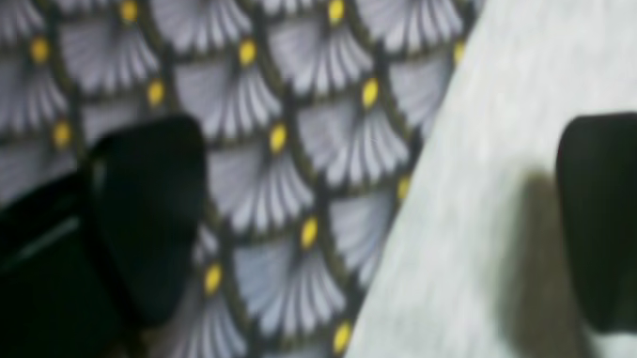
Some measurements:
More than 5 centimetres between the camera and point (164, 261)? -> yes
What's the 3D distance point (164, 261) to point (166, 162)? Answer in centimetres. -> 1.8 centimetres
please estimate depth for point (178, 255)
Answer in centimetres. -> 9.9 centimetres
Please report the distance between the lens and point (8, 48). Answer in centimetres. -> 17.3 centimetres
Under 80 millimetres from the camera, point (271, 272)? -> no
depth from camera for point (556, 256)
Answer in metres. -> 0.125 metres
